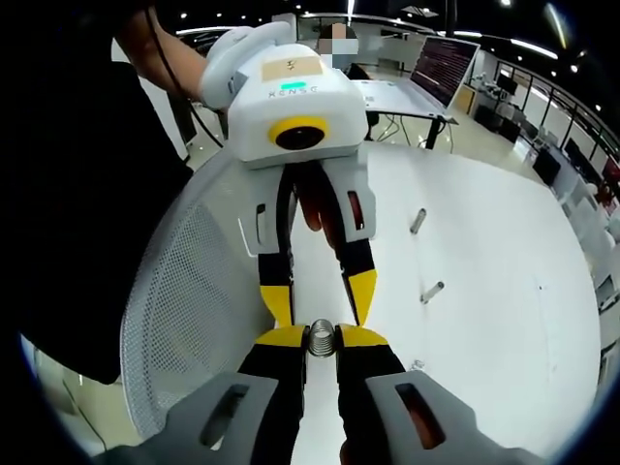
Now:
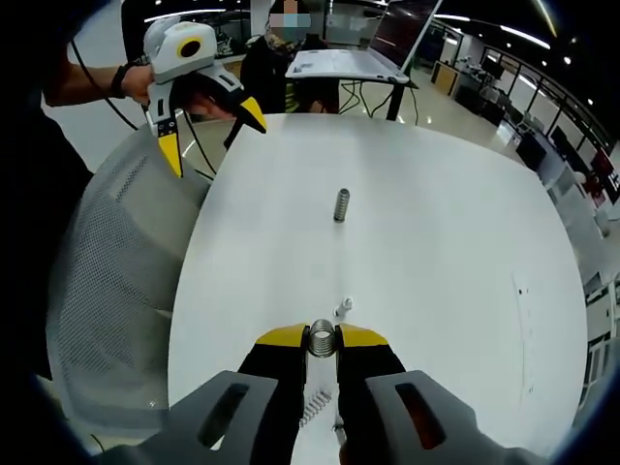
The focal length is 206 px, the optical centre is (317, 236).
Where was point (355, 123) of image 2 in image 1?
[406, 152]
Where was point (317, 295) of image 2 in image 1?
[407, 288]
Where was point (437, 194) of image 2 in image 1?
[476, 213]
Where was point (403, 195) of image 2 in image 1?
[453, 214]
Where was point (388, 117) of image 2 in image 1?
[427, 146]
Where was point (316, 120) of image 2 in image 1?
[375, 148]
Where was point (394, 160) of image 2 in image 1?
[443, 185]
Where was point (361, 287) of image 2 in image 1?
[435, 281]
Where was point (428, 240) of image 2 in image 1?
[474, 248]
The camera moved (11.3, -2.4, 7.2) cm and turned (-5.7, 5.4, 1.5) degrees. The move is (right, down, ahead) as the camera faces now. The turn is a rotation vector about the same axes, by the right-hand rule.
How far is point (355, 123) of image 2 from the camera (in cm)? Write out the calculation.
In image 1: (406, 152)
Lens distortion: too large to triangulate
Estimated depth ≈ 45.2 cm
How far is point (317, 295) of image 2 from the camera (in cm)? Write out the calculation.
In image 1: (407, 288)
Lens distortion: too large to triangulate
Estimated depth ≈ 23.9 cm
